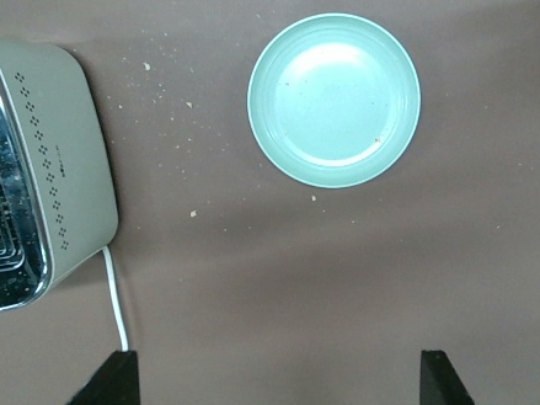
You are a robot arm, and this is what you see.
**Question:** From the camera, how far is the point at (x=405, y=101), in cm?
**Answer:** 53.8 centimeters

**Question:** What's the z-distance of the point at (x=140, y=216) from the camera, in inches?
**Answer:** 24.0 inches

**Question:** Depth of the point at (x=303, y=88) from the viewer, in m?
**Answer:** 0.552 meters

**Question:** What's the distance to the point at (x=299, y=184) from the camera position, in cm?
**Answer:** 58.6 centimeters

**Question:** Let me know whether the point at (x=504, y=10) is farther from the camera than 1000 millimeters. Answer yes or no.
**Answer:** No

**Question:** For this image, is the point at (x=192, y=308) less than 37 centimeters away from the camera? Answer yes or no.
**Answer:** No

